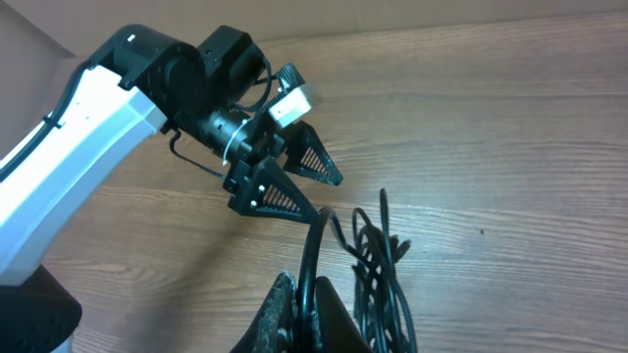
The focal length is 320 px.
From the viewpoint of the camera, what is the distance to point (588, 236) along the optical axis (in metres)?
0.451

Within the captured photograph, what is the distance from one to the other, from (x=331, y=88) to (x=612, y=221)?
1.641 feet

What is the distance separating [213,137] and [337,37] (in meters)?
0.478

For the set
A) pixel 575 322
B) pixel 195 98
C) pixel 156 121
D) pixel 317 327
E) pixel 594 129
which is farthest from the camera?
pixel 594 129

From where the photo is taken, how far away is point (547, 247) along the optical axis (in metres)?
0.459

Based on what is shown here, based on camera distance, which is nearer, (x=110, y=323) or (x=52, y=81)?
(x=110, y=323)

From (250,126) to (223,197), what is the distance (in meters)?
0.343

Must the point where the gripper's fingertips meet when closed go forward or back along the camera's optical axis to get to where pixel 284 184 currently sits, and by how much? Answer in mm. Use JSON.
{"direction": "forward", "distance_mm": 203}

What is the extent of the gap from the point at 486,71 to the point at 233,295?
1.993 feet

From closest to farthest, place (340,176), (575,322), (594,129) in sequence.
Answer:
(340,176), (575,322), (594,129)

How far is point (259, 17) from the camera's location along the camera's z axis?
685 mm

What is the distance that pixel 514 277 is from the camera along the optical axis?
17.98 inches

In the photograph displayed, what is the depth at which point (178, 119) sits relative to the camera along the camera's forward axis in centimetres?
30.3

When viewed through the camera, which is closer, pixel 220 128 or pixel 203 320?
pixel 220 128

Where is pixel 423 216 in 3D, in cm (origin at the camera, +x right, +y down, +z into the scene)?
(18.3, 6.7, 51.8)

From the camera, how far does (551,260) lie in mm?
452

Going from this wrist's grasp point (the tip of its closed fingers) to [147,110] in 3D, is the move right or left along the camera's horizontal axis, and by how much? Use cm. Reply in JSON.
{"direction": "left", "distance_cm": 13.9}

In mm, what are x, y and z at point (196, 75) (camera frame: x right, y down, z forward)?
(-106, -91, 293)

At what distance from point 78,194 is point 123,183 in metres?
0.500

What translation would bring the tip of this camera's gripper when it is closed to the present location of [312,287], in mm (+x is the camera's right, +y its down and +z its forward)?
(1, -4, -9)

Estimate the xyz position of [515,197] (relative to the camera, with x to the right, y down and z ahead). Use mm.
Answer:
(318, 35, 492)

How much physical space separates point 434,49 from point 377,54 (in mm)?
110

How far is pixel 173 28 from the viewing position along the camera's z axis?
755mm

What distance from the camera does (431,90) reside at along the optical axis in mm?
593

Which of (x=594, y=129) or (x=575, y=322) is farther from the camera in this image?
(x=594, y=129)

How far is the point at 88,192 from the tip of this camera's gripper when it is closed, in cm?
25.3

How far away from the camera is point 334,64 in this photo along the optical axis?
67.0cm
